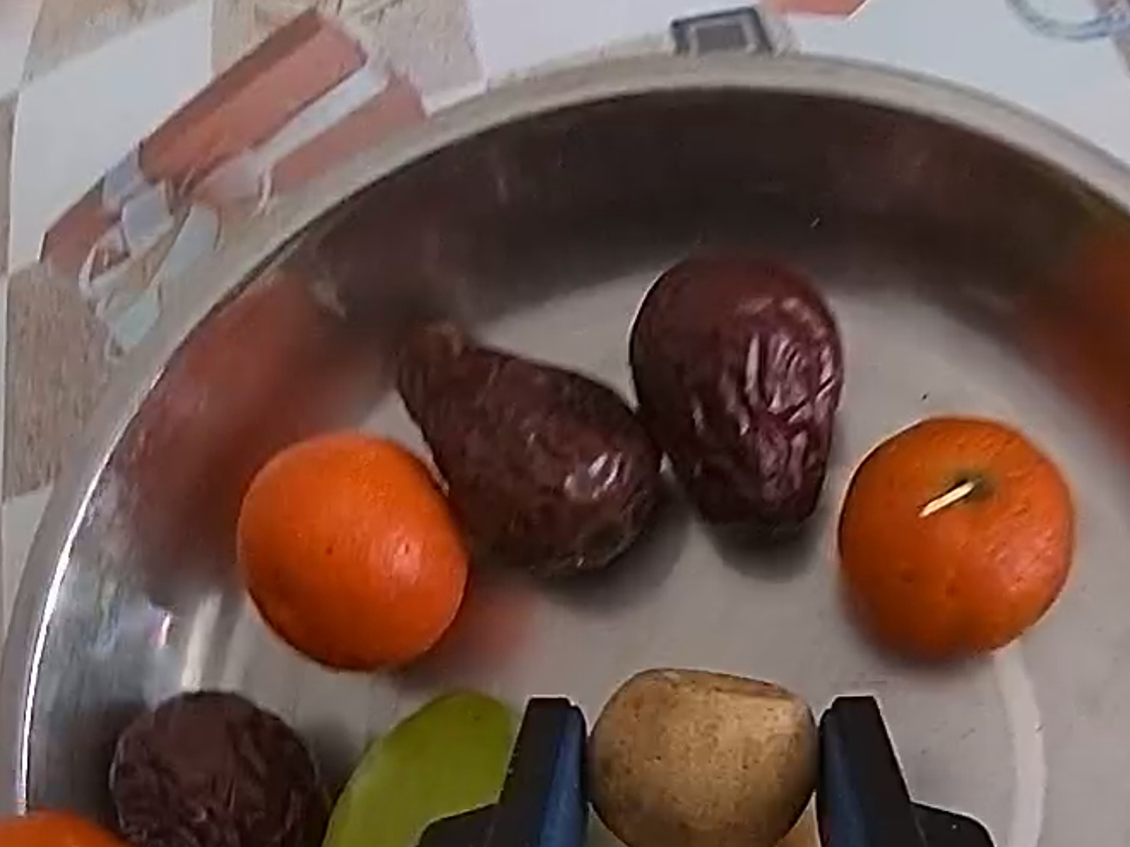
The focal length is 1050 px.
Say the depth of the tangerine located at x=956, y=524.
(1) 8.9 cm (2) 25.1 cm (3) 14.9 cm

(3) 14.9 cm

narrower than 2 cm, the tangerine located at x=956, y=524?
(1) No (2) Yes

(1) No

